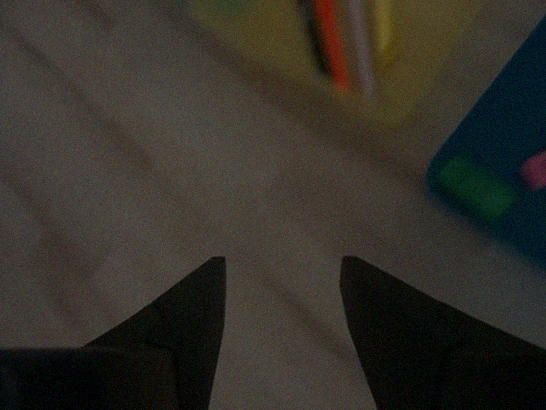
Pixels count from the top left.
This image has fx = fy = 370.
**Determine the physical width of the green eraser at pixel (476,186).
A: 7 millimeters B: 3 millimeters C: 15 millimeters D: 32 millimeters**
D: 32 millimeters

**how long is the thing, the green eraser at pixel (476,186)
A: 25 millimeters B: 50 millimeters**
B: 50 millimeters

